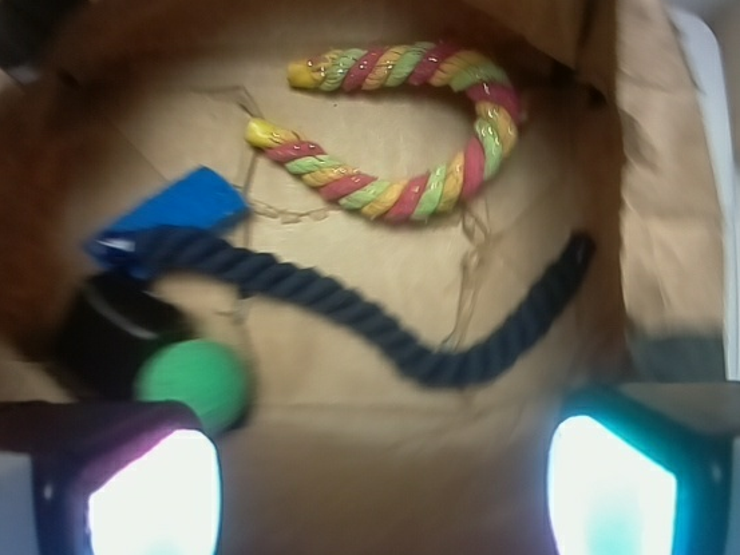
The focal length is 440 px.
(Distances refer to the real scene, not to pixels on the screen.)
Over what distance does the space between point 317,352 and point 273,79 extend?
0.13 m

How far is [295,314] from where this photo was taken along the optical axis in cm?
20.8

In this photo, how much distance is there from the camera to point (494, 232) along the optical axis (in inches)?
8.40

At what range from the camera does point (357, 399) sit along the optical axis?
0.21 m

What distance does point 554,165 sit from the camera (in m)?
0.21

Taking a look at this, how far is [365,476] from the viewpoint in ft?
0.67

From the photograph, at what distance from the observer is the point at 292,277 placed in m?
0.21

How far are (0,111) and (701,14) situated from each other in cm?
33.2

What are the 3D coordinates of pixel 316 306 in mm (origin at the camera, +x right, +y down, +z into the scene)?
(-25, 14, 208)

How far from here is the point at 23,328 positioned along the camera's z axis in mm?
183

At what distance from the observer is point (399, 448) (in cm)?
20.5

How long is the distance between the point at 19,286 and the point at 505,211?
0.730 feet

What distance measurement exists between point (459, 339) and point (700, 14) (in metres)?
0.22

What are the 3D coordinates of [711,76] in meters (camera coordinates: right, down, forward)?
(0.186, -0.109, 0.224)

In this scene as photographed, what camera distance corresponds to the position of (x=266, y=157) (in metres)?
0.21

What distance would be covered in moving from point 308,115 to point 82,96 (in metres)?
0.11

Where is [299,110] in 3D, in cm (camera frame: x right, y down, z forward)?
(-3.5, -8.2, 21.3)

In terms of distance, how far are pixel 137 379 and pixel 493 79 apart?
0.20 m
